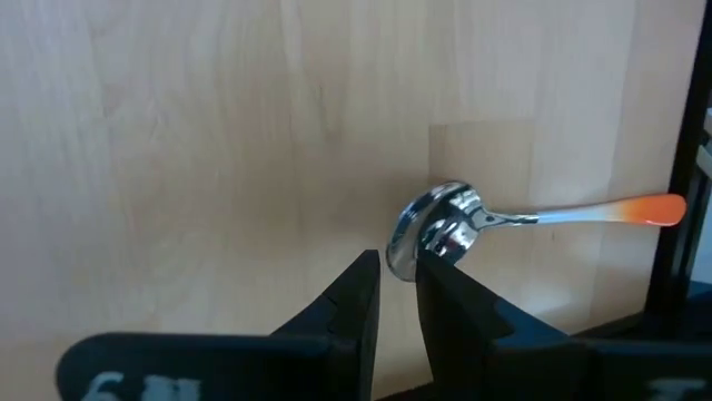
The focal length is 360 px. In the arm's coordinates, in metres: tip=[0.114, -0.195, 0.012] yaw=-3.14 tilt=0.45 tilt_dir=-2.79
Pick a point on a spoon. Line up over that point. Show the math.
Spoon: at (445, 223)
Going straight down, the gripper lands at: (356, 242)
Gap right in the image ≈ 0.033 m
Gap up in the image ≈ 0.006 m
Image right, in the arm's axes = (cos(yaw), sin(yaw)) = (cos(-3.14), sin(-3.14)) = (-1.000, -0.002)
Image up, in the arm's axes = (-sin(yaw), cos(yaw)) = (0.002, -1.000)
Move = gap right · image right + gap up · image up = 0.033 · (-1.000, -0.002) + 0.006 · (0.002, -1.000) = (-0.033, -0.006) m
Goal = tip + move = (0.114, -0.195) + (-0.033, -0.006) = (0.081, -0.201) m
Distance to move = √((-0.033)² + (-0.006)²) = 0.034 m
Lined up before moving (within 0.02 m)? 0.034 ≥ 0.02, so no
